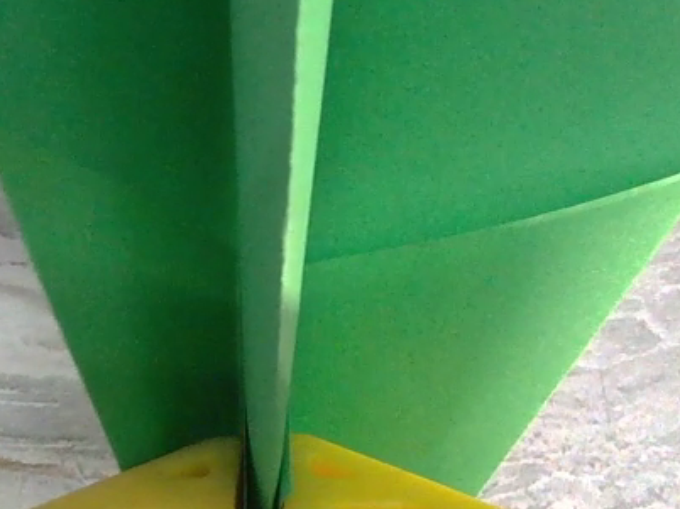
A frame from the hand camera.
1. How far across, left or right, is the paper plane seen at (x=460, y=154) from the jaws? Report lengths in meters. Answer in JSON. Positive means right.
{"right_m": 0.023}
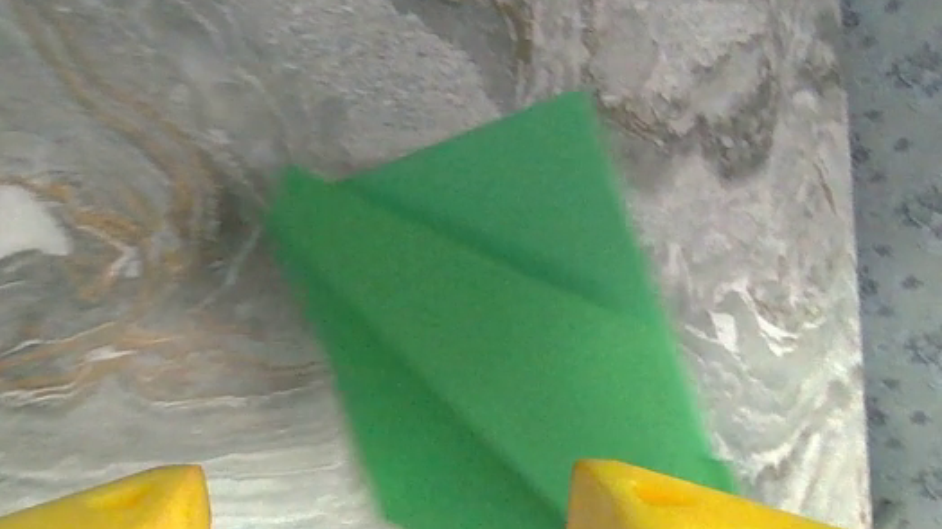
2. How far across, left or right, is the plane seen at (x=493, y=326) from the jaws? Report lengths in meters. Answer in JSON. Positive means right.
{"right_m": 0.026}
